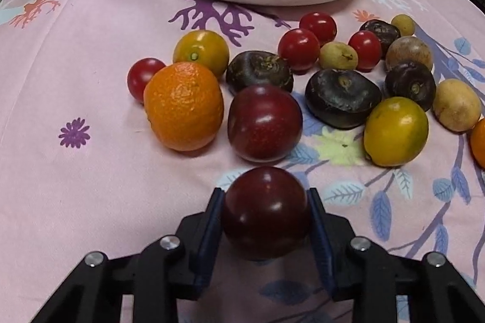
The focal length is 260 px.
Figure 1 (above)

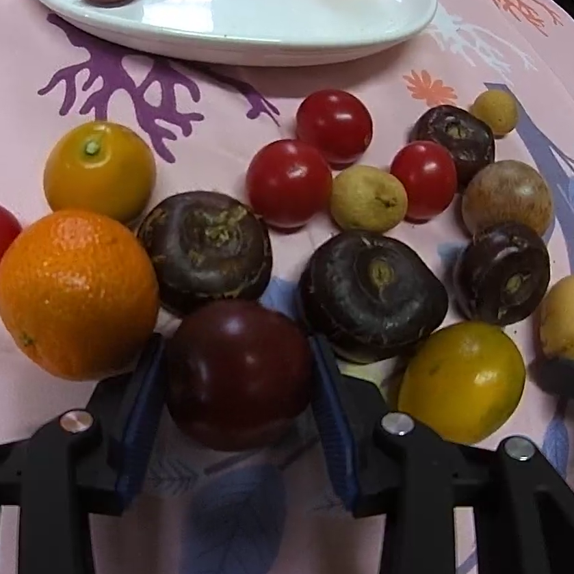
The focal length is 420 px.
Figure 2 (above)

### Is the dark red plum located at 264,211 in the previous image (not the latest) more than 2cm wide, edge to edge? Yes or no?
yes

